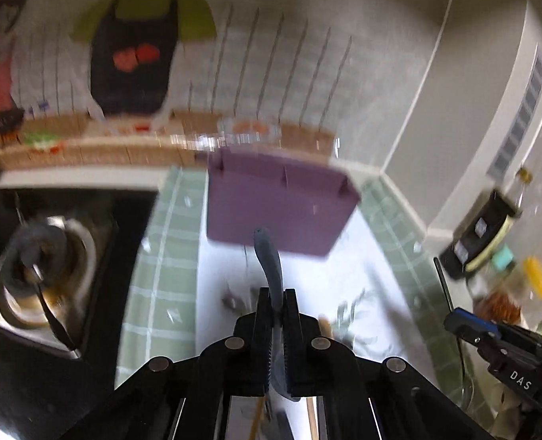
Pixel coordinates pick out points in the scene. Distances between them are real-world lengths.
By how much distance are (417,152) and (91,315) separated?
587 millimetres

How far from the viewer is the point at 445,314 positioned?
0.30 m

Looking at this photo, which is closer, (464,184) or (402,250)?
(464,184)

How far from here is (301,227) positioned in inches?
12.15

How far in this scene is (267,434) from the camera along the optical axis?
160 millimetres

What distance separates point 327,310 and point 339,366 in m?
0.24

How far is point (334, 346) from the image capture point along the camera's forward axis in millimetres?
72

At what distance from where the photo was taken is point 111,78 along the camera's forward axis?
30.5cm

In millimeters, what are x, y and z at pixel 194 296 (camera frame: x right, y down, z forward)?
(-87, 87, 259)

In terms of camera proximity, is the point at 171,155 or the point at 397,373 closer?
the point at 397,373

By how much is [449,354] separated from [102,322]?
0.46 m

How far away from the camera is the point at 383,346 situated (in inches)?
10.10

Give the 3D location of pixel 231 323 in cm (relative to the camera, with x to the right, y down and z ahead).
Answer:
(-4.3, 11.2, 24.7)

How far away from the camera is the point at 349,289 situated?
32.0 cm

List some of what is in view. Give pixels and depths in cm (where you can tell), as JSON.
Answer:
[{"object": "purple utensil holder", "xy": [278, 209], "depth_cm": 29.0}, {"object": "stove burner", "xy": [42, 264]}, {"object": "dark blue spoon", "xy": [269, 258]}]

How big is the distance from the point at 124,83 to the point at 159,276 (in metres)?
0.34

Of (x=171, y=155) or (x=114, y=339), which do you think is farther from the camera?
(x=171, y=155)

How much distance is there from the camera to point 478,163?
0.29m
